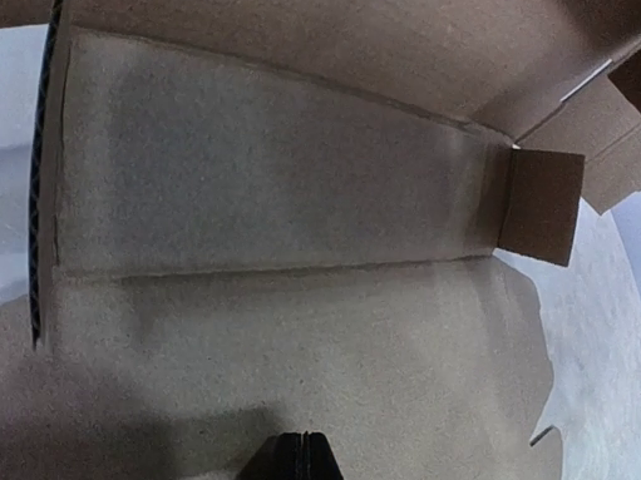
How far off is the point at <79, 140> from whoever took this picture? approx. 8.0 centimetres
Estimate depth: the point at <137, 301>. approx. 9.3 centimetres
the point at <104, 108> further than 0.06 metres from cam yes
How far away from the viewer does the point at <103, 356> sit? approx. 8.3 centimetres
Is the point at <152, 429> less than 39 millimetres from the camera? no
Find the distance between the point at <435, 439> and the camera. approx. 13.7 centimetres
